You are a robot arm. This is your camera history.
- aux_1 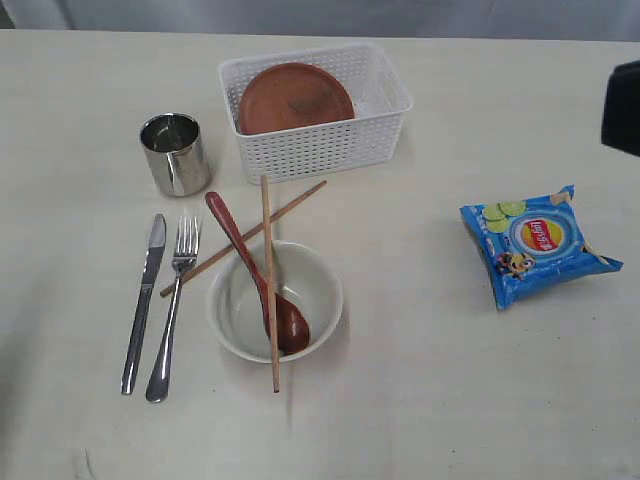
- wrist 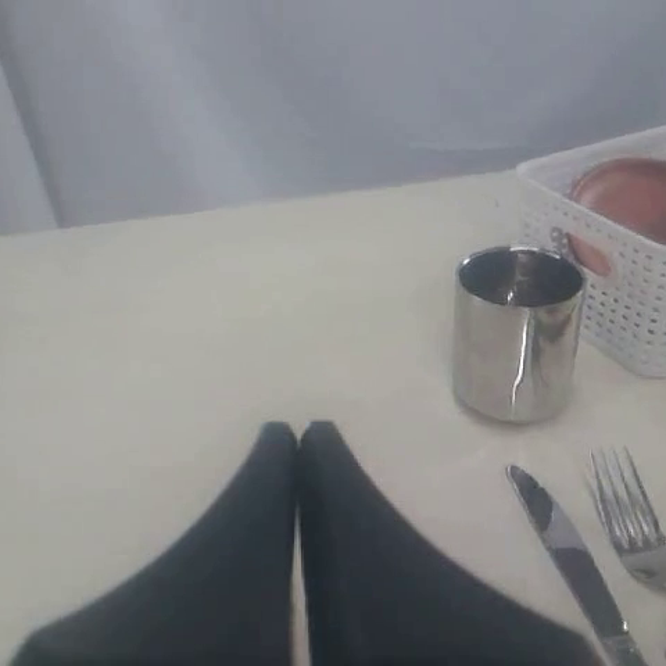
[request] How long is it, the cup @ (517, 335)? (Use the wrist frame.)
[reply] 9.8 centimeters
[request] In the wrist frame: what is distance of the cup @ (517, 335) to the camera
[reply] 34.1 centimeters
